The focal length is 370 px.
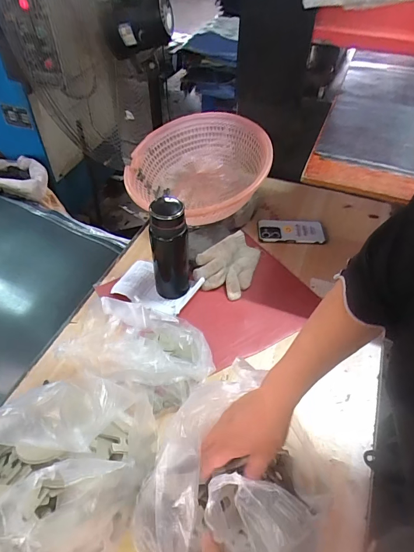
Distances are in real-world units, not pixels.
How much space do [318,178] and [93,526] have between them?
640 millimetres

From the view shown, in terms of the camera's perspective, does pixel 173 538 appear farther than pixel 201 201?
No

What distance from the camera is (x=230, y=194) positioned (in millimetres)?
917

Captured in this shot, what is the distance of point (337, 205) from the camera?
107.7cm

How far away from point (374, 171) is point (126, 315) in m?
0.530

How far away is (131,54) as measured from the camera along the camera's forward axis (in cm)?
122.3

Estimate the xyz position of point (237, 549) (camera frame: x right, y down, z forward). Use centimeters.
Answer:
(3.3, 30.4, 40.9)

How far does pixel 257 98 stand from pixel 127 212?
1.372 meters

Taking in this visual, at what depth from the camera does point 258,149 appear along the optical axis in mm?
867

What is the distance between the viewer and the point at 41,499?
45.1 centimetres

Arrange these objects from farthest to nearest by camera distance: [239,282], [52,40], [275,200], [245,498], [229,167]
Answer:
1. [52,40]
2. [275,200]
3. [229,167]
4. [239,282]
5. [245,498]

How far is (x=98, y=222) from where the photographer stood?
2.364 meters

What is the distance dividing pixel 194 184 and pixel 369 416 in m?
0.662

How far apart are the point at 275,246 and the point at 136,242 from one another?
354mm

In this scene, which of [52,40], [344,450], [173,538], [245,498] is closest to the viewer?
[245,498]

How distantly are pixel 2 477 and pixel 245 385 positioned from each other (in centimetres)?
34.0

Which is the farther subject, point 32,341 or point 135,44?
point 135,44

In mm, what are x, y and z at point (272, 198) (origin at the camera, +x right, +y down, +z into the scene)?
(198, -233, 1108)

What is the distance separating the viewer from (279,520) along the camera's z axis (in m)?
0.347

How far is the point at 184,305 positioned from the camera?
2.533ft

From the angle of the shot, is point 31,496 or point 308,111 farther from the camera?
point 308,111

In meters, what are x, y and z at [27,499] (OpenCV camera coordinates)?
(-0.216, 0.269, 0.442)

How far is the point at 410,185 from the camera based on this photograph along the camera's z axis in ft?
2.167
